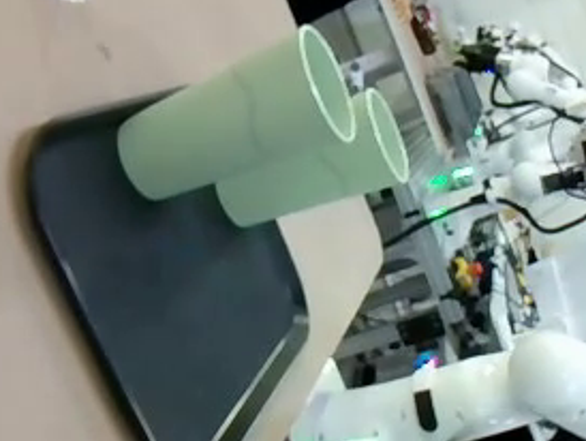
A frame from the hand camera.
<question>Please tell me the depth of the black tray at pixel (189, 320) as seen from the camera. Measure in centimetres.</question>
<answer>Its depth is about 58.4 cm.</answer>
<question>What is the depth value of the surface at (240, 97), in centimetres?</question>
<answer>Looks like 52.0 cm.</answer>
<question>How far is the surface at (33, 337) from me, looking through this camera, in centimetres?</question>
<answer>It's roughly 42.0 cm from the lens.</answer>
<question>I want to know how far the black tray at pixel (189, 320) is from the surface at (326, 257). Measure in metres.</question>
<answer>Close to 0.353 m.</answer>
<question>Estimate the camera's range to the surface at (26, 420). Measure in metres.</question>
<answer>It's 0.389 m away.</answer>
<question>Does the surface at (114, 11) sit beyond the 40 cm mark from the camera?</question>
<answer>yep</answer>
